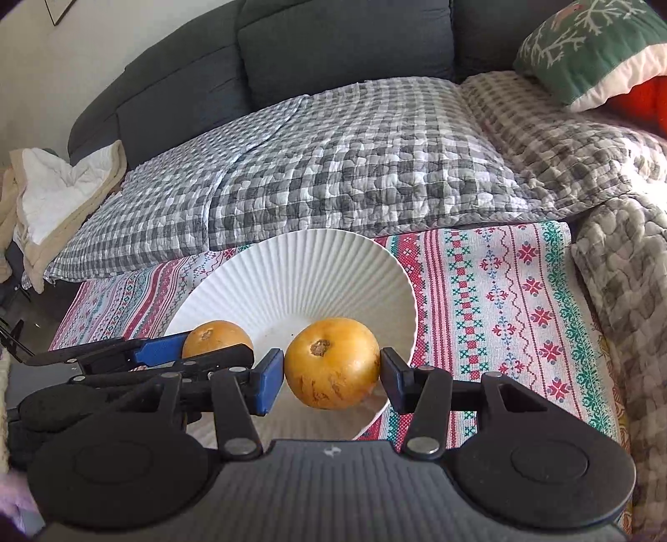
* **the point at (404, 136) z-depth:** 32.4 cm
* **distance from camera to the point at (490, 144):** 32.0 cm
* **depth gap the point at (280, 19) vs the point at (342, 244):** 31.9 cm
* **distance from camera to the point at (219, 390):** 8.0 cm
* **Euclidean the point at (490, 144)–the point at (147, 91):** 106.6 cm
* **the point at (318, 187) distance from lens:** 31.7 cm
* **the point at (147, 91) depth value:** 77.8 cm
